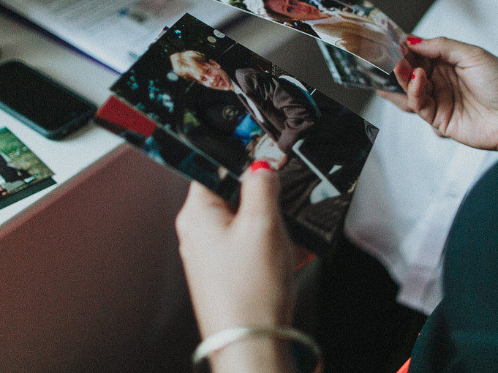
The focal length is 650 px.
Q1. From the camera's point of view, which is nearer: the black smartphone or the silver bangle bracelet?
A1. The silver bangle bracelet

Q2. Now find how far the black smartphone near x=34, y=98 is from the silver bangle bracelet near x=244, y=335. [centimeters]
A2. 30.0 centimetres

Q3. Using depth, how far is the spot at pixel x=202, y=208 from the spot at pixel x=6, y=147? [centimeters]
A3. 19.3 centimetres

